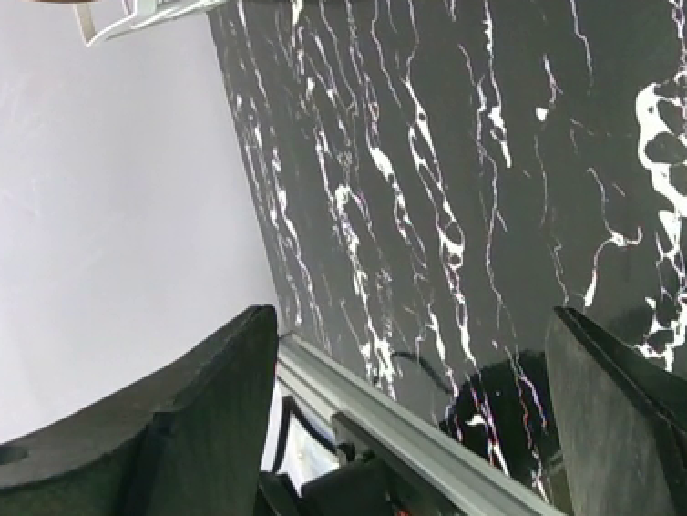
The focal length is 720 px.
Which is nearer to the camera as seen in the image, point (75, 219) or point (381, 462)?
point (381, 462)

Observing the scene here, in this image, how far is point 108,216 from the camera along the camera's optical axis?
2.489ft

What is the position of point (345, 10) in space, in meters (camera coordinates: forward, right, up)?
(0.406, 0.001, 0.142)

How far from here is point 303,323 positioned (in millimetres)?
687

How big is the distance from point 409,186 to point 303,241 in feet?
0.74

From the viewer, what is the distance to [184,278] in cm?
79.8

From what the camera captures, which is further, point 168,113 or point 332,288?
point 168,113

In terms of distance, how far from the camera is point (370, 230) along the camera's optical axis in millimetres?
467

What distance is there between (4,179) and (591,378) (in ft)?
2.35

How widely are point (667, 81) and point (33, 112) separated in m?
0.65

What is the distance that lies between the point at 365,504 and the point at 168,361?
1.131 ft

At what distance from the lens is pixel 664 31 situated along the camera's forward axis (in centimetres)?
20.6

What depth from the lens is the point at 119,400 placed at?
9.9 centimetres

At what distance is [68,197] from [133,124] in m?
0.10

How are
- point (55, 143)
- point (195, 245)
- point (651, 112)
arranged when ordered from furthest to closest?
point (195, 245) → point (55, 143) → point (651, 112)

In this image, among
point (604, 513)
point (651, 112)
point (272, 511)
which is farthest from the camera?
point (272, 511)

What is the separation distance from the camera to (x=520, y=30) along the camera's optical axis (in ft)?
0.88

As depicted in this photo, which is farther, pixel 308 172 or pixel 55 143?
pixel 55 143

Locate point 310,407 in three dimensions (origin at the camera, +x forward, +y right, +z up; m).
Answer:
(0.743, -0.032, -0.152)

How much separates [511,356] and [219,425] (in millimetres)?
261

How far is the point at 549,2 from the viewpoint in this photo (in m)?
0.25

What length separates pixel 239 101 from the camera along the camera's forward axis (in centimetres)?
66.6

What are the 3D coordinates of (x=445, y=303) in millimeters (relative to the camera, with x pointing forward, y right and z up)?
(398, 58, -25)
